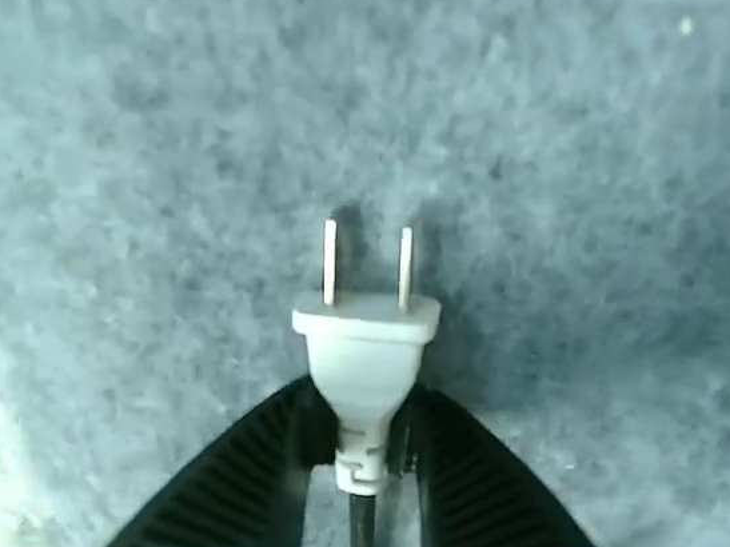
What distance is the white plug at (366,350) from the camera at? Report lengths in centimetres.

10.6 centimetres

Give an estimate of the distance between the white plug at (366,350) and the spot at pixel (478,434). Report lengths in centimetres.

2.4 centimetres

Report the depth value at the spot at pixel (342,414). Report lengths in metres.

0.112 metres

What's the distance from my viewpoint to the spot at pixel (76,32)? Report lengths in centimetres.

10.0 centimetres

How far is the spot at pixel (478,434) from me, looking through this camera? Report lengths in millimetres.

104 millimetres

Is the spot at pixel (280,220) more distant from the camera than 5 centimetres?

yes

